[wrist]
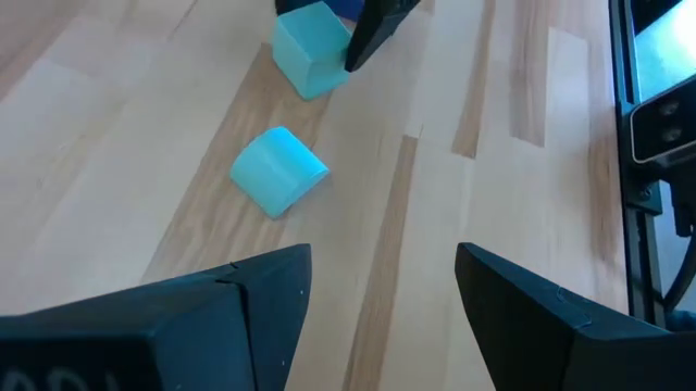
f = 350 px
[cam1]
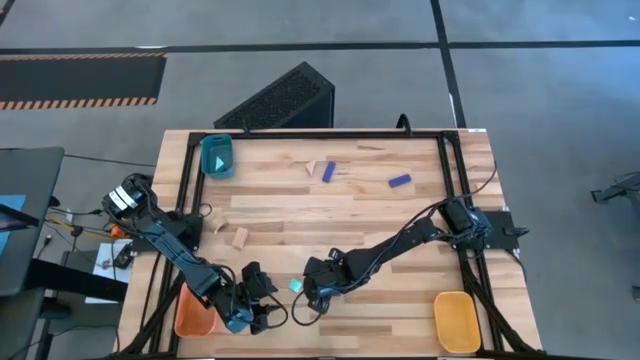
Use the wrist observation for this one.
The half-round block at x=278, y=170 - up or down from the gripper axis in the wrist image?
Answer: up
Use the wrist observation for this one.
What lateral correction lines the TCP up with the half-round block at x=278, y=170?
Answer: left 0.043 m
